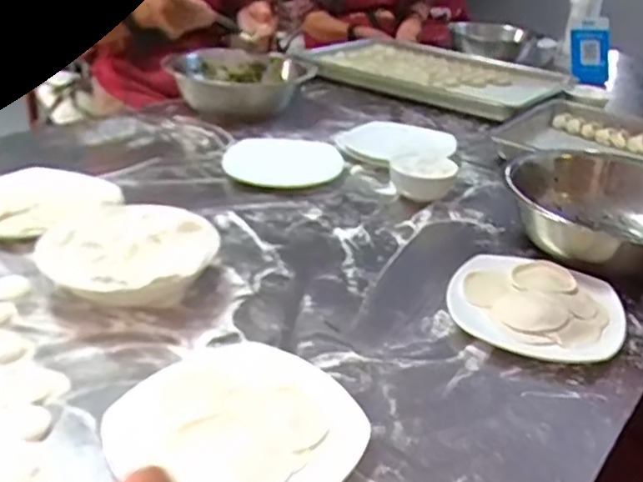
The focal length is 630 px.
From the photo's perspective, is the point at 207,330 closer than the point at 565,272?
Yes

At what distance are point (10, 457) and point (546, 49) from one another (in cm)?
209.7

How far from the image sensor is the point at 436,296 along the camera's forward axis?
2.344 feet

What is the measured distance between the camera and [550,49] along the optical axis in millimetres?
2089

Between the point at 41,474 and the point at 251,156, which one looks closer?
the point at 41,474

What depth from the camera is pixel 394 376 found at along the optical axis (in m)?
0.59

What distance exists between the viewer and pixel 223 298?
0.68m

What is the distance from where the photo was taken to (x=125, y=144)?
40.28 inches

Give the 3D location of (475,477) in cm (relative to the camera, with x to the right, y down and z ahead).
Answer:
(12.0, 18.3, 48.6)

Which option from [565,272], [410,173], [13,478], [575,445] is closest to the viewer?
[13,478]

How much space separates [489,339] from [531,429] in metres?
0.11

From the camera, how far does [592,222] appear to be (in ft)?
2.94

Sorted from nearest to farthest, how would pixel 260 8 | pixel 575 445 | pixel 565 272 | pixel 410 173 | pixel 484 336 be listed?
pixel 575 445 < pixel 484 336 < pixel 565 272 < pixel 410 173 < pixel 260 8

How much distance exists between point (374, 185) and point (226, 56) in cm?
51.6

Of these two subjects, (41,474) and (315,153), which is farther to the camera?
(315,153)

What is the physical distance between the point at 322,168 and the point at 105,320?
47.0 centimetres

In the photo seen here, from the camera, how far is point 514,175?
2.657ft

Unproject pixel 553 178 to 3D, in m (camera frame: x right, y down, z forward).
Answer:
(0.331, -0.089, 0.889)

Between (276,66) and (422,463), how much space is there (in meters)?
1.00

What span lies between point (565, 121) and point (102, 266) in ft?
3.21

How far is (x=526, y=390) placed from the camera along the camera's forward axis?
0.57 metres

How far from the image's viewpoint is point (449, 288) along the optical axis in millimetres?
710

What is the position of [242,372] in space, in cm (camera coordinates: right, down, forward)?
(-6.8, 11.3, 55.4)
